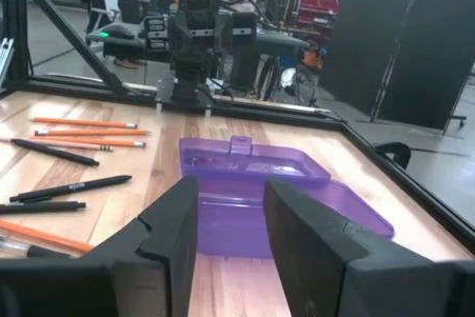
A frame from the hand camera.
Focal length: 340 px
> Should the gripper translate right or left in the image frame to decrease separation from the black pen at (34, 196)?
left
> Is 0.51 m of forward travel enough to carry the fingertips beyond the point where they line up with the black pen at (34, 196)? Yes or no?
yes
